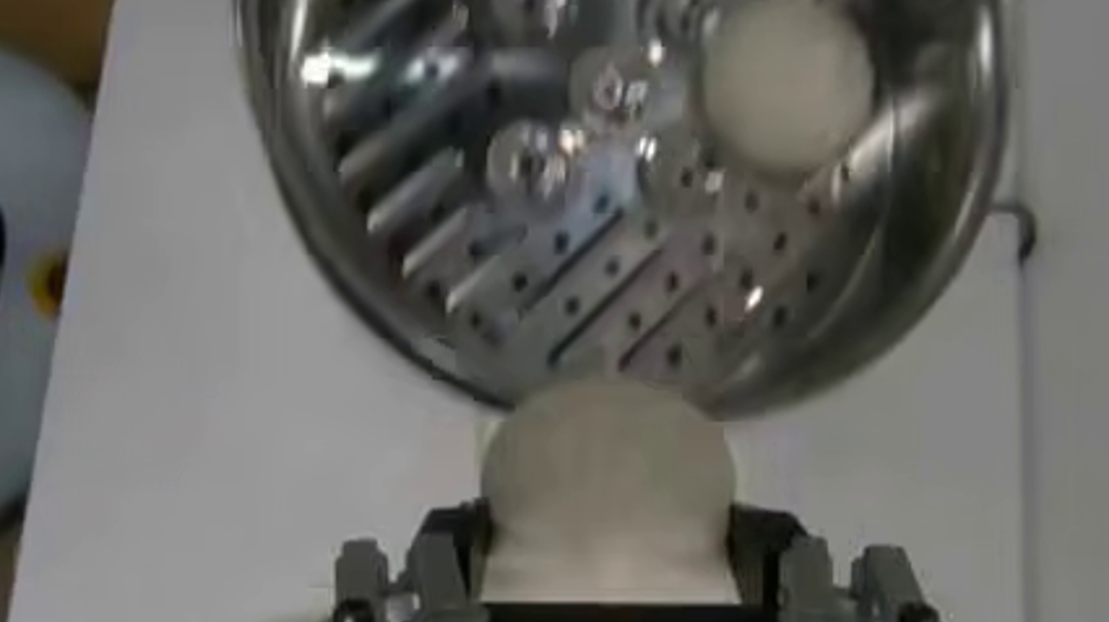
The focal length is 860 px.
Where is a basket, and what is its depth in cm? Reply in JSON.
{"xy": [508, 102], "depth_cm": 36.4}
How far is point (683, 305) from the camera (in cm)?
37.4
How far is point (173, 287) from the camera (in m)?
0.467
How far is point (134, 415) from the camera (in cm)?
45.3
